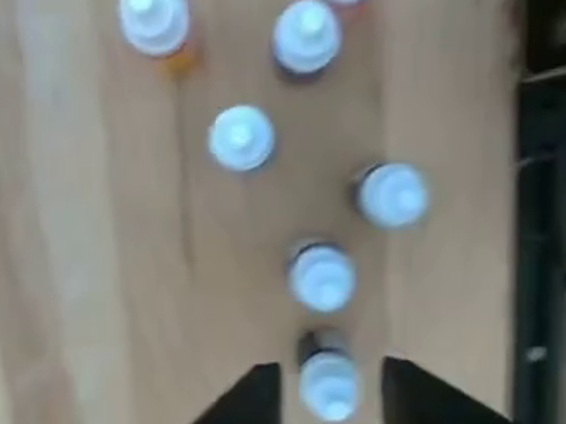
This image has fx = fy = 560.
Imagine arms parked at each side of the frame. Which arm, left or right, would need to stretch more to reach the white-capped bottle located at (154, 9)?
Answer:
right
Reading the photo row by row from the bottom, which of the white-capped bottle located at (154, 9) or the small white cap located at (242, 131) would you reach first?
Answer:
the small white cap
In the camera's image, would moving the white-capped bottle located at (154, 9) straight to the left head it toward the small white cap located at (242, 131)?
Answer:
no
